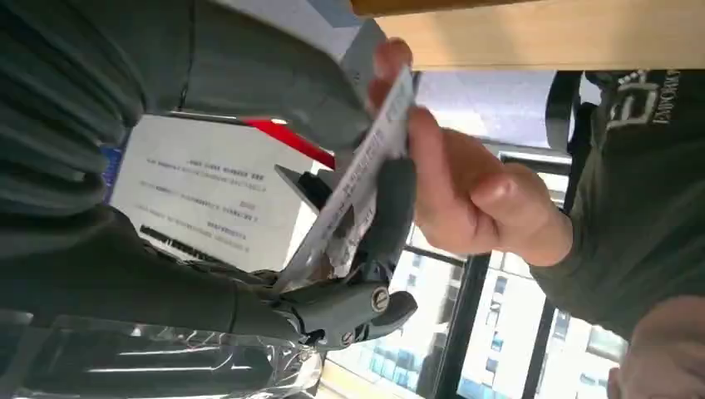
How far from the spot at pixel column 573, row 101 is the spot at pixel column 474, row 282?
A) 5.72 m
B) 2.63 m
Answer:
B
Tell me if the spot at pixel column 573, row 101 is farther away than the spot at pixel column 474, row 282.
A) Yes
B) No
Answer:
B
Need depth of the spot at pixel column 126, row 204 from the camera.
A) 2.31 m
B) 4.11 m
C) 0.73 m
D) 1.29 m
Answer:
B
